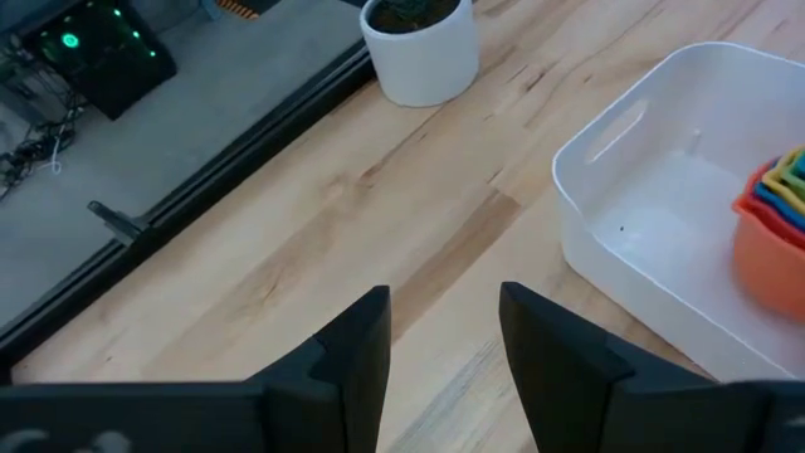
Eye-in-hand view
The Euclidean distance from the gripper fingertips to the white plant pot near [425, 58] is 285 mm.
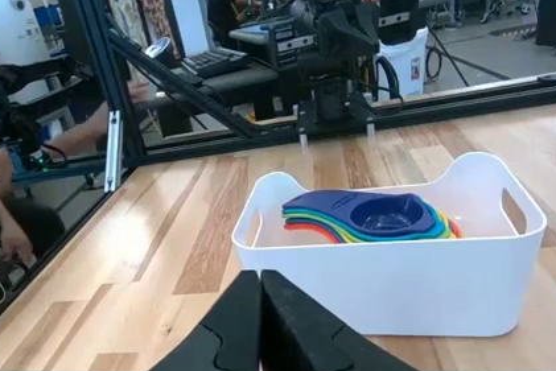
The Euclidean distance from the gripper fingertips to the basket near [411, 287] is 207 mm.
